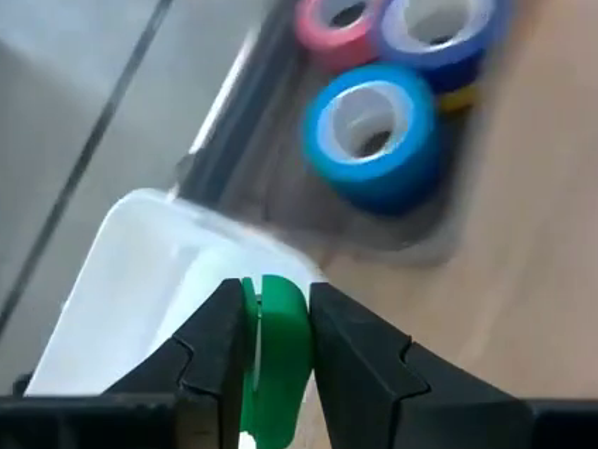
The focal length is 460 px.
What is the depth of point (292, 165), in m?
0.30
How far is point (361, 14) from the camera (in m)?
0.29
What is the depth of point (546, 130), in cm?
23.2
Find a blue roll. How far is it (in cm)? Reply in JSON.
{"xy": [374, 122], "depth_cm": 22.7}
